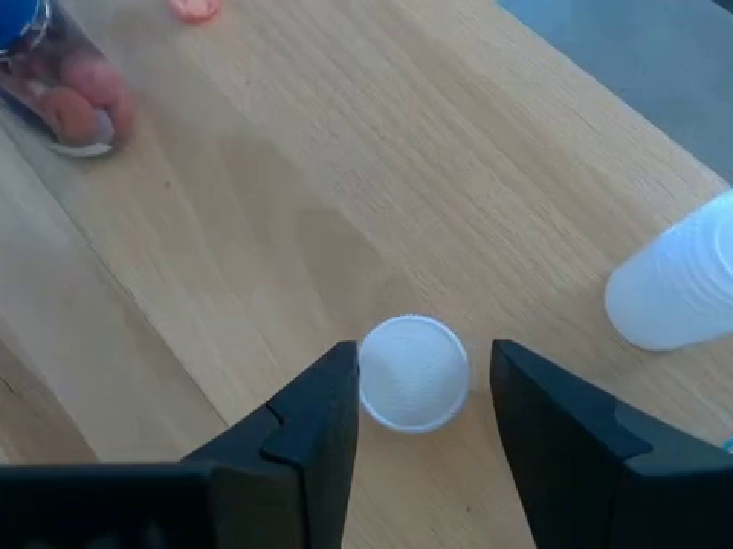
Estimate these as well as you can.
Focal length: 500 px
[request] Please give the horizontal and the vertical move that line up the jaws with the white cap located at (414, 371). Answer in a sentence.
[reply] Slide 0.004 m to the left and 0.003 m down.
